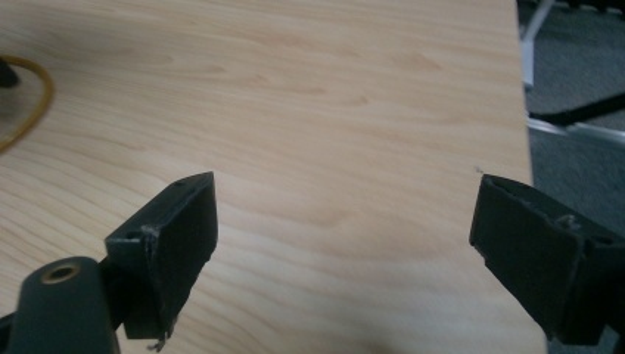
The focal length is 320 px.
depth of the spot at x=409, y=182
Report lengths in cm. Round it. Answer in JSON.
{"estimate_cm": 19}
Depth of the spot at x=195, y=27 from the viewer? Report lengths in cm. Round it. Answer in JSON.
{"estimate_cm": 31}
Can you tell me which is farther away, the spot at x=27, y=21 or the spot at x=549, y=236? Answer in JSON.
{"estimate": "spot at x=27, y=21"}
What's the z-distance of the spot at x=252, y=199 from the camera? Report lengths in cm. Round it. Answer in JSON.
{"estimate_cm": 18}
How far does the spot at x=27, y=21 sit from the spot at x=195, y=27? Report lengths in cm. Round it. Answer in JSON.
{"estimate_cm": 17}
